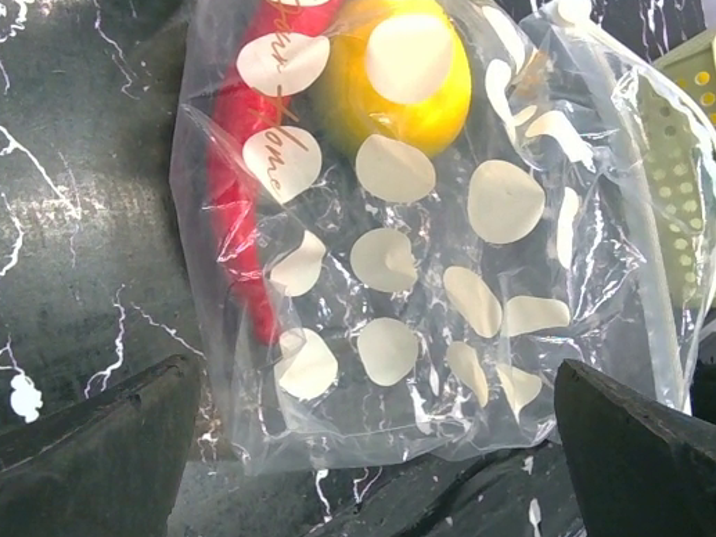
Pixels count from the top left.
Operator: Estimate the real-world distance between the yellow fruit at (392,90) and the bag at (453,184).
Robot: Best guess: 3.9 cm.
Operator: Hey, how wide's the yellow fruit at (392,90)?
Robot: Around 4.9 cm across.
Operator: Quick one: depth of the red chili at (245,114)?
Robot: The depth is 19.1 cm.
